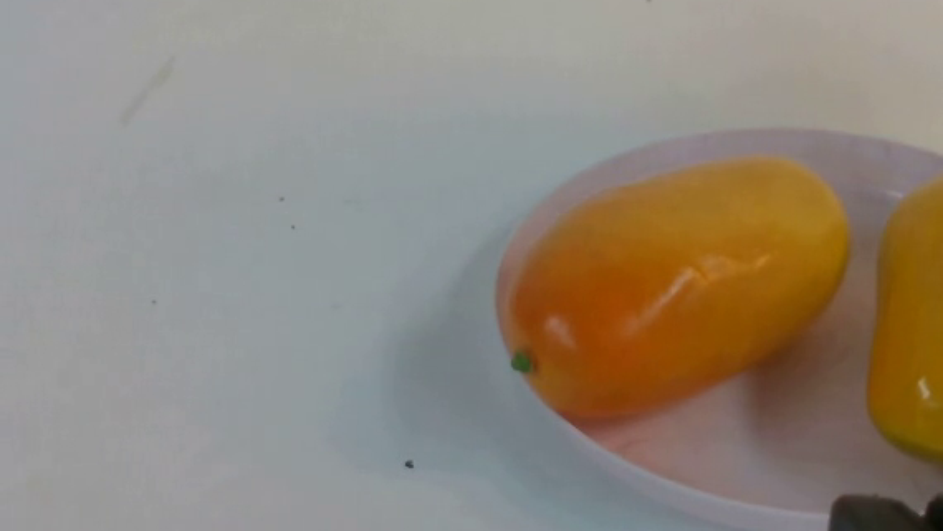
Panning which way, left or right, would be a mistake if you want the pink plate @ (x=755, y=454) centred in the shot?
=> left
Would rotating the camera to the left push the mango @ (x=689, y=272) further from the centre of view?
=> yes
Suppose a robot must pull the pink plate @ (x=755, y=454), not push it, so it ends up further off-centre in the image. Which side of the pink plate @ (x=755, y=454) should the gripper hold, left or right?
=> right
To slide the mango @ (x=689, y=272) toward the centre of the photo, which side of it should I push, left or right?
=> right
